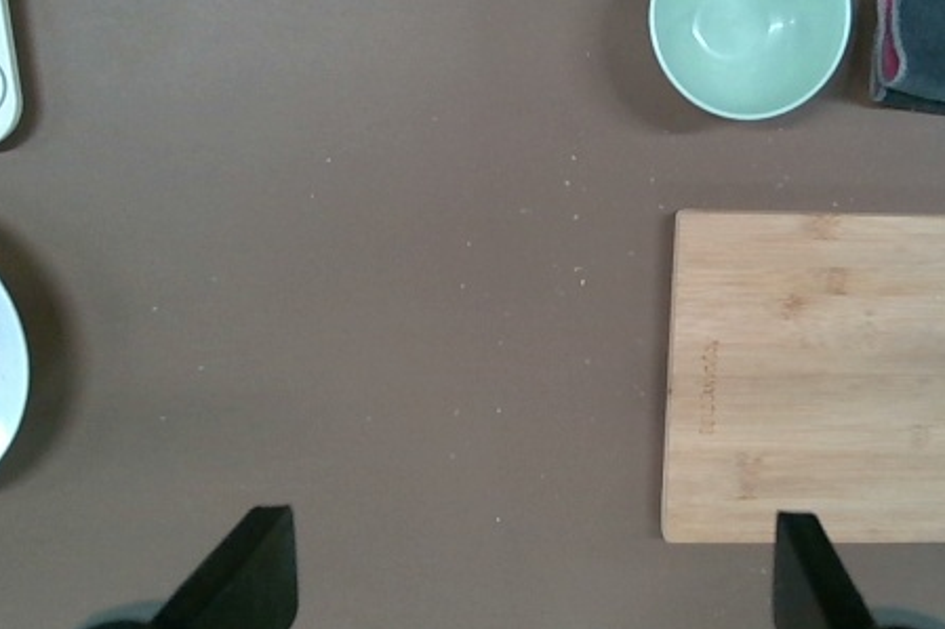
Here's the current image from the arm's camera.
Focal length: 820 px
Gripper frame: the green bowl at 750,13's up/down offset from the tool axis?
A. 6 inches up
B. 6 inches down
Answer:
A
How far left or right should I steer the arm to line up with the green bowl at 750,13?
A. 4 inches to the left
B. 4 inches to the right
Answer:
B
Robot self-check: advance 27 inches in gripper direction; still short of the green bowl at 750,13?
A. No
B. Yes
Answer:
A
